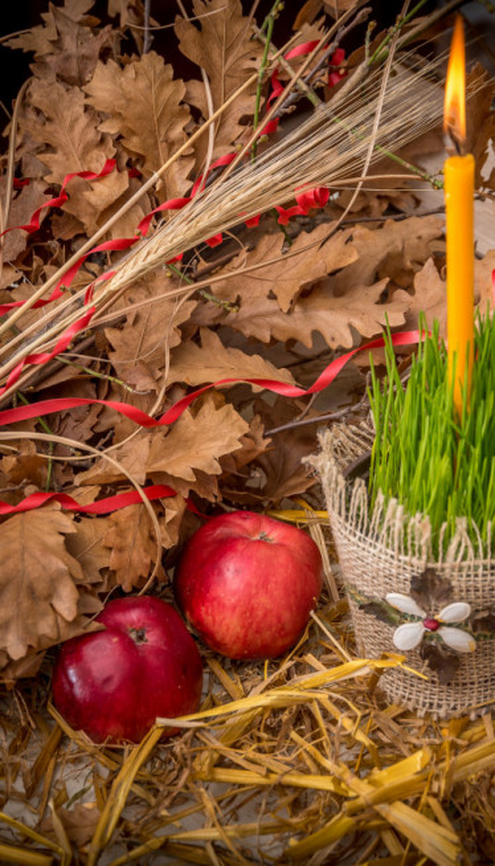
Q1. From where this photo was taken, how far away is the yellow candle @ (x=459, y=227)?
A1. about 58.0cm

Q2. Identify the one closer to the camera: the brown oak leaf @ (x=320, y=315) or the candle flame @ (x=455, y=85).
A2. the candle flame

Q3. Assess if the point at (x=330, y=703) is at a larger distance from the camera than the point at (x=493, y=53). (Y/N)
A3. N

